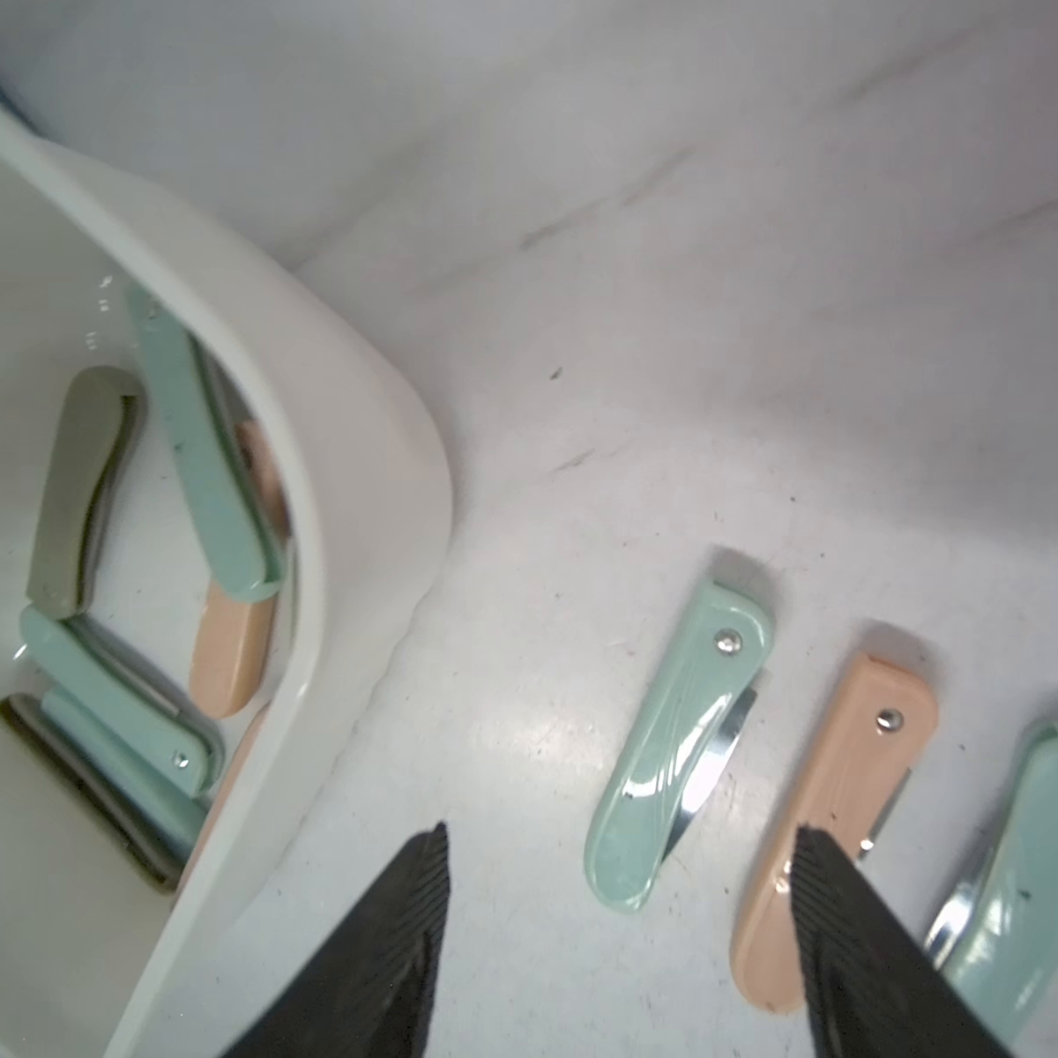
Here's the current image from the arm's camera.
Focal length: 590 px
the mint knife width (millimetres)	26
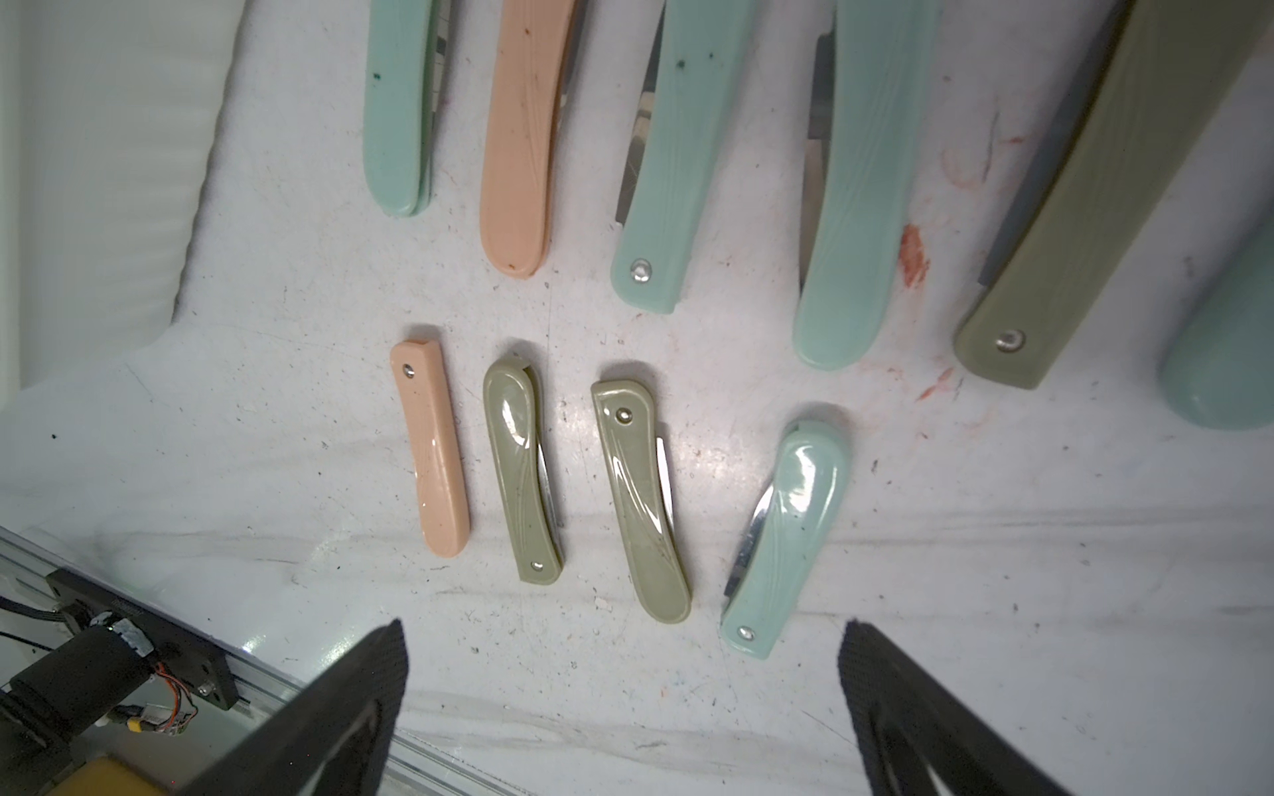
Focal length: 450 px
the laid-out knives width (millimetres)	19
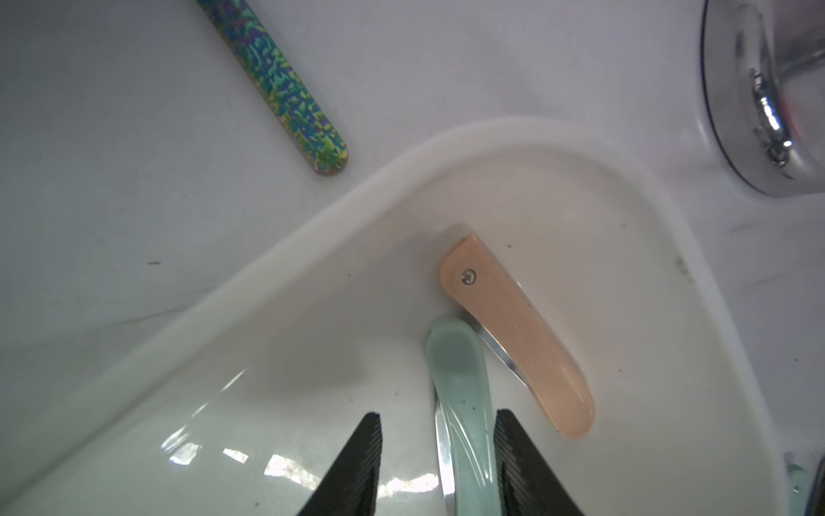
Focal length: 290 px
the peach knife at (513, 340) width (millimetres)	24
